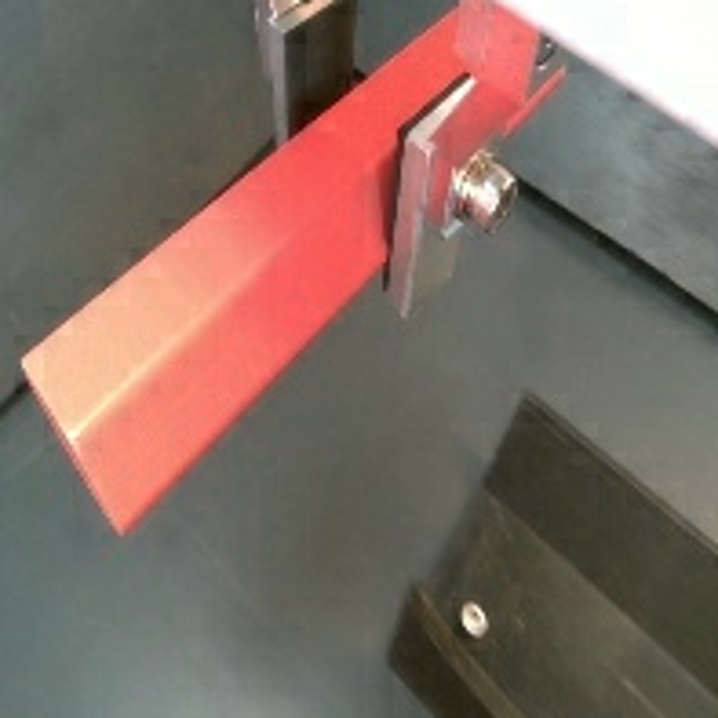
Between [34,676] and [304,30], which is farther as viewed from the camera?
[34,676]

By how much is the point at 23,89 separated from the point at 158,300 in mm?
241

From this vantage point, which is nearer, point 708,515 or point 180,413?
point 180,413

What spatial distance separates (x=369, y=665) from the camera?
25.0cm

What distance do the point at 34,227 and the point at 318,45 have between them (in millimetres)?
222

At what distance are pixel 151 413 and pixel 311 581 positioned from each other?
0.17 meters

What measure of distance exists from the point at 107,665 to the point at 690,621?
248 millimetres

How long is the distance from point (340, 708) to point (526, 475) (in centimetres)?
11.3

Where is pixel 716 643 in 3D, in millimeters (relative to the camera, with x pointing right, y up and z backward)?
(145, -87, -243)

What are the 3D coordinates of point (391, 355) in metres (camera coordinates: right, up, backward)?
(0.018, 0.002, -0.316)

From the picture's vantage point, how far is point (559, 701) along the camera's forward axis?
24.1 cm

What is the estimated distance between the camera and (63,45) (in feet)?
0.96

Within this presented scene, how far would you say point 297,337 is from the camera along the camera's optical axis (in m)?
0.13

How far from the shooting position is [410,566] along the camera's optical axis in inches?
10.57

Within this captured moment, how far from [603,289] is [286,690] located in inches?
9.52

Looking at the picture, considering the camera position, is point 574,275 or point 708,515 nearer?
point 708,515

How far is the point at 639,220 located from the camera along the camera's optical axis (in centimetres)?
33.8

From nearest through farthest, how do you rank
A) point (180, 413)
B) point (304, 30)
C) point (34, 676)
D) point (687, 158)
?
point (180, 413), point (304, 30), point (34, 676), point (687, 158)

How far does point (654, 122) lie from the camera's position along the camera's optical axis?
33.2 cm

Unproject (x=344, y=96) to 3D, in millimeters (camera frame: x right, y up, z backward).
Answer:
(-4, 52, -150)

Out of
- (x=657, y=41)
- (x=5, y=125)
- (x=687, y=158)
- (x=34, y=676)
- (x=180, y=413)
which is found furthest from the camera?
(x=687, y=158)

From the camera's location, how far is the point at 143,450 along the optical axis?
10.5 centimetres

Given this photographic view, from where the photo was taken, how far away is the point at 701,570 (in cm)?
24.2
